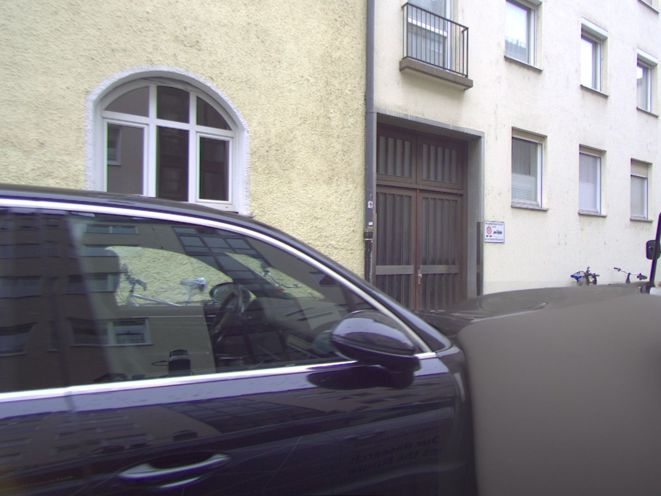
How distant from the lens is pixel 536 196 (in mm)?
8699

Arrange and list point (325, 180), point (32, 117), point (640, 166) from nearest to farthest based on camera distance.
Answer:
point (32, 117) < point (325, 180) < point (640, 166)

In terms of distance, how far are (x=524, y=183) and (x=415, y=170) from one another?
297 centimetres

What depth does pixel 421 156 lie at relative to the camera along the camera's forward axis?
7.40 metres

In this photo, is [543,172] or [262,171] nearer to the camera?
[262,171]

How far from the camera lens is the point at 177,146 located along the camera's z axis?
10.5m

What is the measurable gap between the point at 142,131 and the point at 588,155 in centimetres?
998

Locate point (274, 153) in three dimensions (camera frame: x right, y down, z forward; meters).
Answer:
(-0.76, -1.23, 5.56)

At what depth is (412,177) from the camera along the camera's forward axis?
7303 millimetres

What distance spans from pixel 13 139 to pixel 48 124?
0.34m

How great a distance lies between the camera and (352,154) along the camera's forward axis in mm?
6186

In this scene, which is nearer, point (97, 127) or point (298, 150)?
point (97, 127)

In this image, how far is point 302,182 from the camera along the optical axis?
5791 millimetres

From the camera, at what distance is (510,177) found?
27.6 feet

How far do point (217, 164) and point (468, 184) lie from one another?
615cm

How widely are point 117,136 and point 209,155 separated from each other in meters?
2.19

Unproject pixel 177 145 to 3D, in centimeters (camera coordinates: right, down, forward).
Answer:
(-389, -251, 1051)

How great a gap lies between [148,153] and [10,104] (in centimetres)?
132

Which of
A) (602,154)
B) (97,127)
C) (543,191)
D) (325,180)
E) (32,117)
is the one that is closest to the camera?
(32,117)

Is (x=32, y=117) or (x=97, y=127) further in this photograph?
(x=97, y=127)

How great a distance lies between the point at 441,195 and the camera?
765 cm

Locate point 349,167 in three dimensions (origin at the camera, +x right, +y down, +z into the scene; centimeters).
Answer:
(29, -117, 616)

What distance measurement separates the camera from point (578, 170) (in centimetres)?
959
